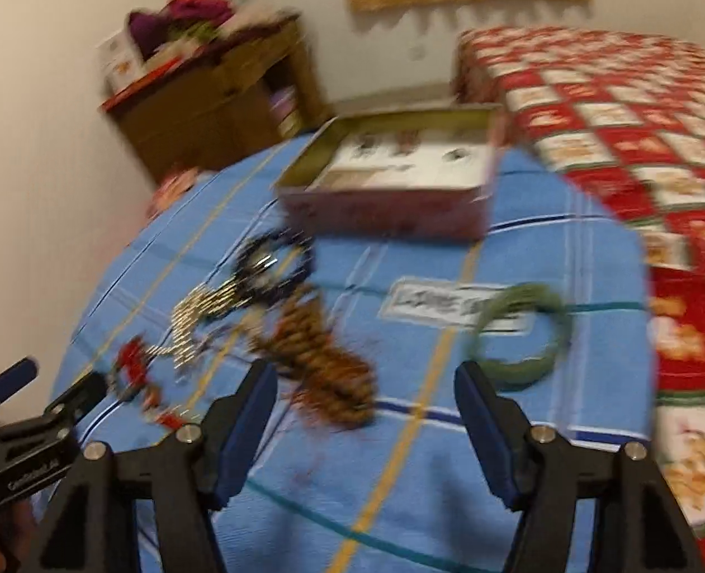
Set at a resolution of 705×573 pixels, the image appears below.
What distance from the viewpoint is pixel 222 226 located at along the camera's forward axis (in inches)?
14.95

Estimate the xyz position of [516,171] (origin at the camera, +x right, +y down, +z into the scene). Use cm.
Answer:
(15.5, -10.8, 28.3)

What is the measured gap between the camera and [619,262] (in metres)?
0.17

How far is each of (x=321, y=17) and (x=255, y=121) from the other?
1097 mm

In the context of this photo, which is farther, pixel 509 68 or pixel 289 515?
pixel 509 68

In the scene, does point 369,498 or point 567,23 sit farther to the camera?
point 567,23

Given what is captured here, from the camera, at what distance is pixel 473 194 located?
8.74 inches

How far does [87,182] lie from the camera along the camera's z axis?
39.51 inches

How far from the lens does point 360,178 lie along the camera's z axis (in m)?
0.35

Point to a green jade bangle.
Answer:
(521,339)

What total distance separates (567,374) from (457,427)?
0.07 m

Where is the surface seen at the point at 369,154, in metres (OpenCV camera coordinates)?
(0.020, -0.154, 0.377)

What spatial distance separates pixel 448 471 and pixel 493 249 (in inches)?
6.29

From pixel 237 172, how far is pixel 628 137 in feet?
1.76

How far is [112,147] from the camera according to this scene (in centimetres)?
110.7

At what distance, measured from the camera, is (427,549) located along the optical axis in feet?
0.40

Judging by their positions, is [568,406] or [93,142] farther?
[93,142]

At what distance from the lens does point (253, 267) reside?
0.30 metres
